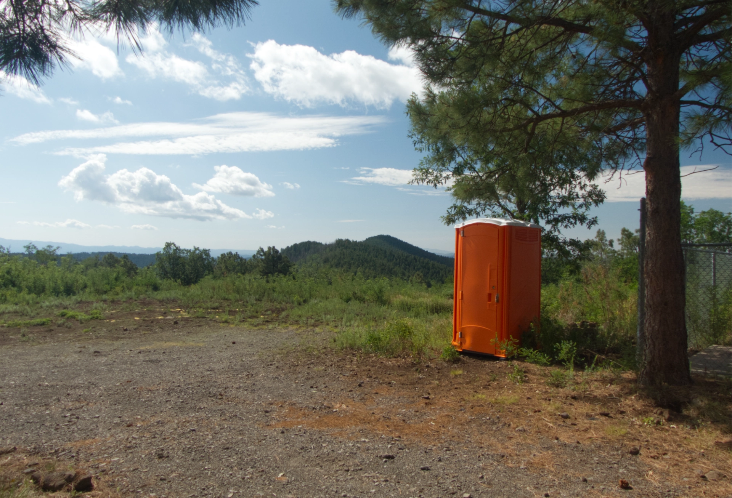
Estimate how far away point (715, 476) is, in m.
2.803
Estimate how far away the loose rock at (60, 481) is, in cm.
252.0
